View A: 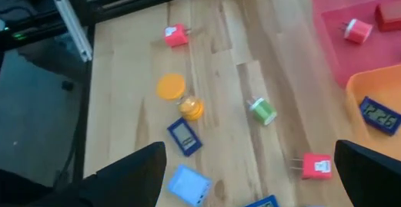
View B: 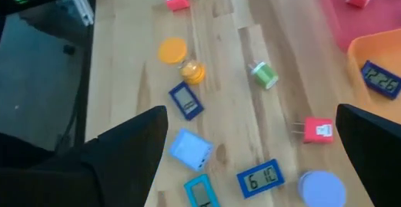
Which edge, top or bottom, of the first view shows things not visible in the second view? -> top
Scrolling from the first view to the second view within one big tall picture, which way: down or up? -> down
